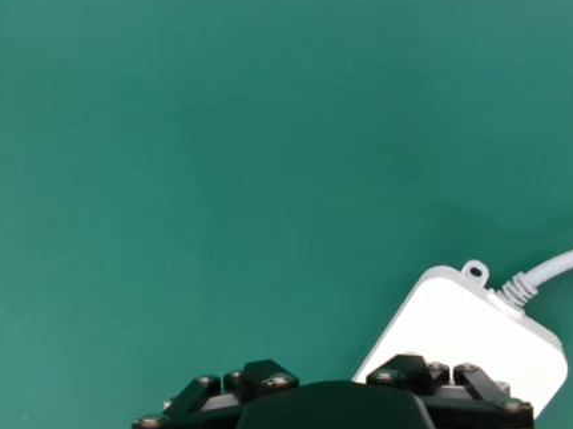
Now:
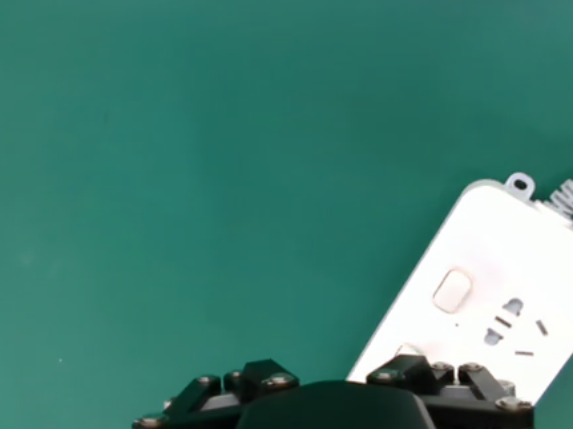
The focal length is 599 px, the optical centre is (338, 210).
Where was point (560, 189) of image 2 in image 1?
[512, 281]
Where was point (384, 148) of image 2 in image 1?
[348, 228]
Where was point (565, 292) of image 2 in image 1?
[513, 383]
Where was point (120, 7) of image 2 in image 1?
[98, 78]
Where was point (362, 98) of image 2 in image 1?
[328, 180]
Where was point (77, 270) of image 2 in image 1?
[46, 328]
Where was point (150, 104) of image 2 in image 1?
[124, 172]
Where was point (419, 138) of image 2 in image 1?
[381, 221]
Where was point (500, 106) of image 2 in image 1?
[459, 196]
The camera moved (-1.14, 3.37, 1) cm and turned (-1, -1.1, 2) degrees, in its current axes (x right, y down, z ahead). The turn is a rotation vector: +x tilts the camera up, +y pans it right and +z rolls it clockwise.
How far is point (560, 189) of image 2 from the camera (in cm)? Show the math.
In image 1: (512, 281)
Lens distortion: small
Without the rotation = (512, 281) rotated by (1, 1.1, -2) degrees = (526, 264)
Shift in y = 264 - 189 = 75 px
Pixels from centre = 264 - 210 = 54 px
Depth = (focal length · move down - pixels from centre · move ahead) / shift = (599 · 3.37 - 54 · 1) / 75 = (2018.63 - 54) / 75 = 1964.63 / 75 = 26.2 cm
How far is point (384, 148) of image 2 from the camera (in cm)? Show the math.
In image 1: (348, 228)
Lens distortion: small
Without the rotation = (348, 228) rotated by (1, 1.1, -2) degrees = (360, 217)
Shift in y = 217 - 148 = 69 px
Pixels from centre = 217 - 210 = 7 px
Depth = (focal length · move down - pixels from centre · move ahead) / shift = (599 · 3.37 - 7 · 1) / 69 = (2018.63 - 7) / 69 = 2011.63 / 69 = 29.2 cm
